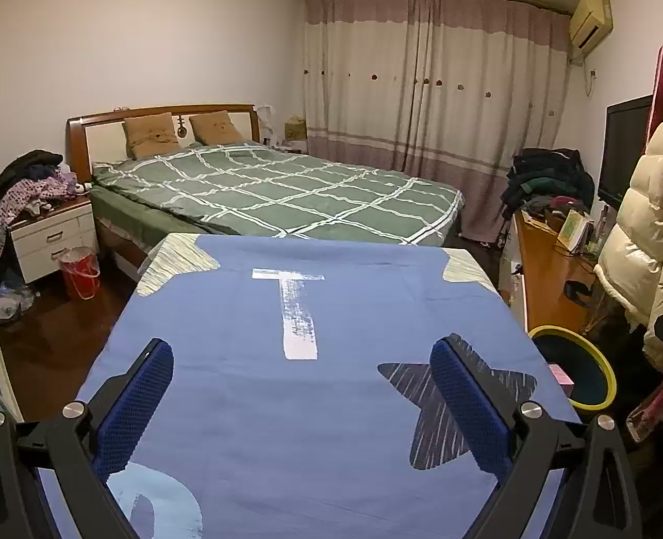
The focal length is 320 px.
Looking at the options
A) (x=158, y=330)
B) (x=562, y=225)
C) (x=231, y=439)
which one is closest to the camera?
(x=231, y=439)

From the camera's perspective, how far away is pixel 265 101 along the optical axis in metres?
3.094

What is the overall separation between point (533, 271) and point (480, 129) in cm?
210.0

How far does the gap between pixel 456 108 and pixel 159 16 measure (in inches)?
111.71

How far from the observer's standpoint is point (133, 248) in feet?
4.753

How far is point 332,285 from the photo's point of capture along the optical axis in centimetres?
52.3

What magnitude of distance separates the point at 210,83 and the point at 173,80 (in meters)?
0.417

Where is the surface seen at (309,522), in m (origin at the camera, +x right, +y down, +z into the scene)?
(-0.011, 0.207, 0.197)

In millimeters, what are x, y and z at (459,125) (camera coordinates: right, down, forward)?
(1284, -1383, 2701)

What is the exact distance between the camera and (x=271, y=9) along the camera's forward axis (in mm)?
2609

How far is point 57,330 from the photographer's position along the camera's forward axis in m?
1.220

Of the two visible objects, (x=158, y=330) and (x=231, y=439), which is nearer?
(x=231, y=439)

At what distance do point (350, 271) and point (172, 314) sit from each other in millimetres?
306

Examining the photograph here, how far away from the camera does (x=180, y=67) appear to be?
2.096 meters

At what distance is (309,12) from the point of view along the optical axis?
2.877 metres

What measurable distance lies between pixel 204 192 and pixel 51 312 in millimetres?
1204

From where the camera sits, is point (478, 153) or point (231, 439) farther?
point (478, 153)

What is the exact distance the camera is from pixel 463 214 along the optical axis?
2.943m

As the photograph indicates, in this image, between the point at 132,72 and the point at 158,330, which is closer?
the point at 158,330

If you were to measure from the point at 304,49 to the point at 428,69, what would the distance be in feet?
5.001

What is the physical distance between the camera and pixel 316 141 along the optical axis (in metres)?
3.475

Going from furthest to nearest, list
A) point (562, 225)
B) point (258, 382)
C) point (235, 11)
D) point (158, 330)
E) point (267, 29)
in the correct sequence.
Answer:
point (267, 29) → point (235, 11) → point (562, 225) → point (158, 330) → point (258, 382)

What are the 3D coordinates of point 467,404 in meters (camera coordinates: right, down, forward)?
(0.042, 0.040, 0.083)
